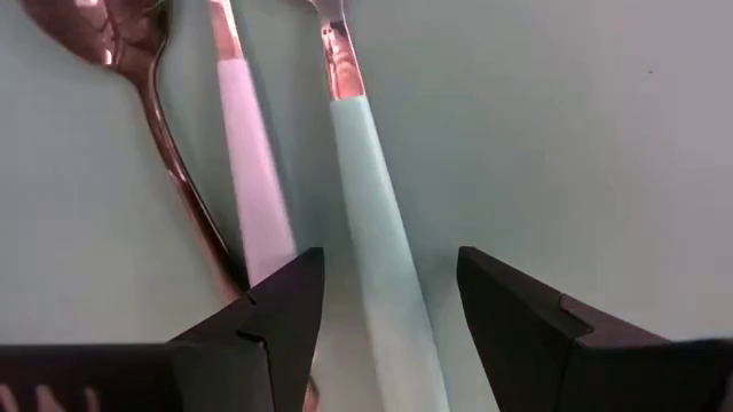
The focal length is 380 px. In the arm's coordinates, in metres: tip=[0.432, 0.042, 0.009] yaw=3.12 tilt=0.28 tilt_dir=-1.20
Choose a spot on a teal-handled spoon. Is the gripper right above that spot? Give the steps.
Teal-handled spoon: at (372, 196)
Spot straight below the gripper: (401, 269)
Error right in the picture ≈ -0.008 m
Error up in the picture ≈ 0.022 m
Picture right, in the arm's axes = (cos(yaw), sin(yaw)) = (cos(3.12), sin(3.12)) = (-1.000, 0.022)
Picture up, in the arm's axes = (-sin(yaw), cos(yaw)) = (-0.022, -1.000)
Move = error right * picture right + error up * picture up = -0.008 * (-1.000, 0.022) + 0.022 * (-0.022, -1.000) = (0.008, -0.022) m
New position = tip + move = (0.432, 0.042) + (0.008, -0.022) = (0.440, 0.020) m
Distance to move = sqrt(0.008^2 + (-0.022)^2) = 0.023 m
Lined up (within 0.02 m)? 0.023 >= 0.02, so no
